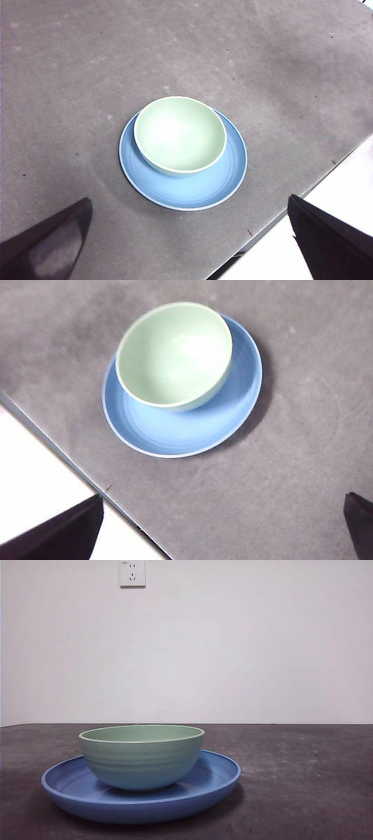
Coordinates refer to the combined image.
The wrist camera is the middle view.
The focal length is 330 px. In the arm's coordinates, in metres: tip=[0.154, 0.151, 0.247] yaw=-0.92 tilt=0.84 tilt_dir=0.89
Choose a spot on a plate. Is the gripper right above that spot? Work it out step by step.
Plate: pixel (225, 416)
Spot straight below the gripper: (281, 552)
Error right in the image ~ -0.054 m
Error up in the image ~ 0.149 m
Image right, in the arm's axes = (cos(yaw), sin(yaw)) = (cos(-0.92), sin(-0.92)) = (0.606, -0.796)
Image up, in the arm's axes = (-sin(yaw), cos(yaw)) = (0.796, 0.606)
Move = error right * image right + error up * image up = -0.054 * (0.606, -0.796) + 0.149 * (0.796, 0.606) = (0.086, 0.133) m
Target = tip + move = (0.154, 0.151) + (0.086, 0.133) = (0.240, 0.284) m
Distance to move = sqrt(0.086**2 + 0.133**2) = 0.158 m
Lined up (within 0.02 m)? 0.158 >= 0.02, so no
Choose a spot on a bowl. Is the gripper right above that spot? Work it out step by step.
Bowl: pixel (175, 354)
Spot straight below the gripper: (281, 552)
Error right in the image ~ -0.119 m
Error up in the image ~ 0.240 m
Image right, in the arm's axes = (cos(yaw), sin(yaw)) = (cos(-0.92), sin(-0.92)) = (0.606, -0.796)
Image up, in the arm's axes = (-sin(yaw), cos(yaw)) = (0.796, 0.606)
Move = error right * image right + error up * image up = -0.119 * (0.606, -0.796) + 0.240 * (0.796, 0.606) = (0.119, 0.240) m
Target = tip + move = (0.154, 0.151) + (0.119, 0.240) = (0.273, 0.391) m
Distance to move = sqrt(0.119**2 + 0.240**2) = 0.268 m
Lined up (within 0.02 m)? 0.268 >= 0.02, so no
